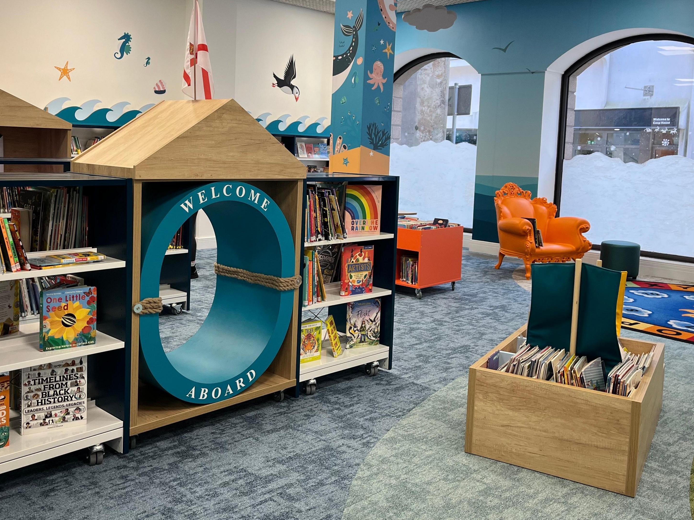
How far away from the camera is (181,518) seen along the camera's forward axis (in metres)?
2.57

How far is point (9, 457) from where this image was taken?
2645 millimetres

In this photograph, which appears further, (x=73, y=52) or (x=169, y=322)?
(x=73, y=52)

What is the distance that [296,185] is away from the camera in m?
3.68

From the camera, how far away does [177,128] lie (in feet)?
10.3

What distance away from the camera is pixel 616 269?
26.3 feet

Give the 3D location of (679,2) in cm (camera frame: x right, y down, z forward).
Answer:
(397, -308, 827)

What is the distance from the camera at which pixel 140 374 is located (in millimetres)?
3280

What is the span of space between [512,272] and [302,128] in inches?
162

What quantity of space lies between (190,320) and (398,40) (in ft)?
24.9

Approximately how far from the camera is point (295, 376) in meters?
3.85

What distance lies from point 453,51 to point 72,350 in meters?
8.96

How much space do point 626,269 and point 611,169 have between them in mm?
1929

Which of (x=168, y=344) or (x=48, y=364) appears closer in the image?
(x=48, y=364)

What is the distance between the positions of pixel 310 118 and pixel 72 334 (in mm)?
8427

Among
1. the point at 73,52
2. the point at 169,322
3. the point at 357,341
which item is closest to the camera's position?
the point at 357,341

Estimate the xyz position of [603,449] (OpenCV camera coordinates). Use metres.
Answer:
(1.10, 0.82, 2.98)

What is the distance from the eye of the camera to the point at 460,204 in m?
11.3

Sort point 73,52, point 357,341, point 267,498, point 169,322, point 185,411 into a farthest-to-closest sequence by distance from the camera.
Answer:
point 73,52 > point 169,322 > point 357,341 > point 185,411 > point 267,498

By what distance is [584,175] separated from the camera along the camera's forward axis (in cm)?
971

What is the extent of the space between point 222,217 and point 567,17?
7.17m

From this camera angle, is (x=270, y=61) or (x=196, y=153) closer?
(x=196, y=153)

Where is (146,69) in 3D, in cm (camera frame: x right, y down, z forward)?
(-267, -253, 897)
